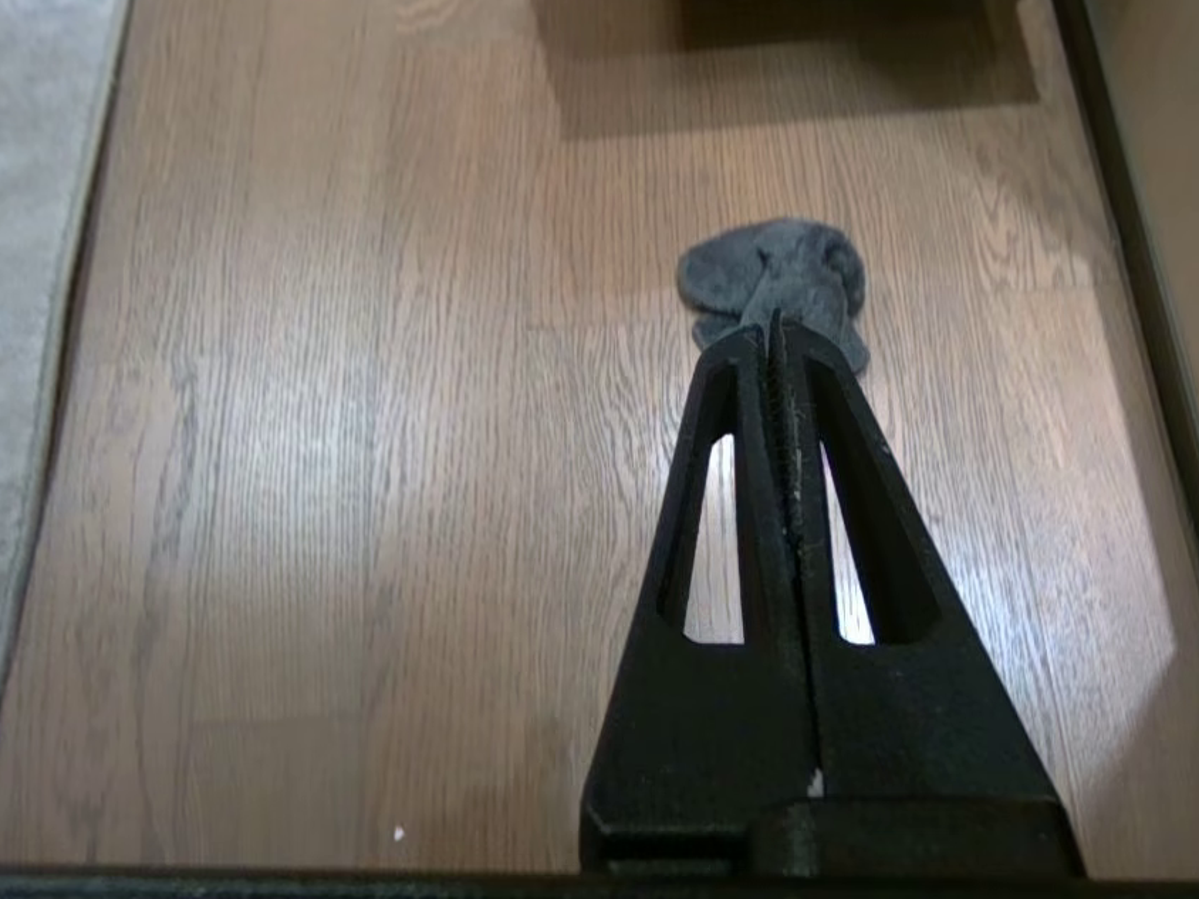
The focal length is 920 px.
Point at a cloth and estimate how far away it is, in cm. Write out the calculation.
Position in the image: (769, 274)
Opposite edges: (678, 275), (864, 300)
Size in the image = √((864 − 678)² + (300 − 275)²) = 188 px
True size ≈ 15.1 cm
Distance = focal length × true size ÷ size in the image = 920 × 15.1 ÷ 188 = 73.9 cm
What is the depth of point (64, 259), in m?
0.786
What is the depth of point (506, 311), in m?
0.761
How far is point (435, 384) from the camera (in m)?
0.742
